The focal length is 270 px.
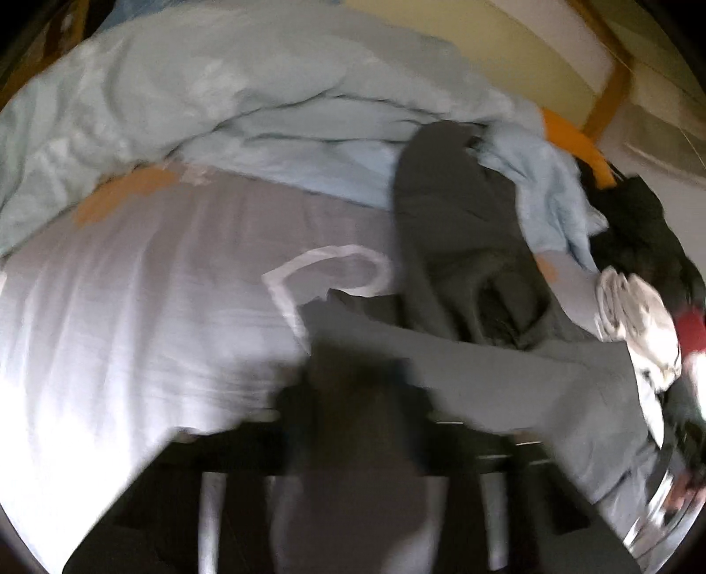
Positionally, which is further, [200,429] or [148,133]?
[148,133]

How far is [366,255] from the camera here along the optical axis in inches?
10.52

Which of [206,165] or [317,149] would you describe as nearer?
[206,165]

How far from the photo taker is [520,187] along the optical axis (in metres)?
0.365

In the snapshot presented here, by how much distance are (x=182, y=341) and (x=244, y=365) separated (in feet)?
0.155

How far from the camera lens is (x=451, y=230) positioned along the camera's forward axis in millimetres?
260

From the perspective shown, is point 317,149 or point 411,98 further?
point 411,98

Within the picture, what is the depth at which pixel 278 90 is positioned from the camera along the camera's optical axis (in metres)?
0.272

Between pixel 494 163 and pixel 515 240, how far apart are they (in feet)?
0.830

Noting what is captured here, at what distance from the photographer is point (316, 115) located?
1.041ft

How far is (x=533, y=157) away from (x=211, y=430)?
2.102ft

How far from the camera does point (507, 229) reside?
26.6 centimetres

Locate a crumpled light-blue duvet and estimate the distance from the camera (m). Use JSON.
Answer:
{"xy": [220, 88], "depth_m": 0.237}

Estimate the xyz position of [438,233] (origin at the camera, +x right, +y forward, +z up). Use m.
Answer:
(0.088, 0.260, 0.061)

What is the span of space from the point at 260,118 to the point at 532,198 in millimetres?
456

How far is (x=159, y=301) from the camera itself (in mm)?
164

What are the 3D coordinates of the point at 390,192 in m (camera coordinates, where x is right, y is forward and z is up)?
(0.049, 0.324, 0.128)

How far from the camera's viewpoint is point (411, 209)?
0.289 m
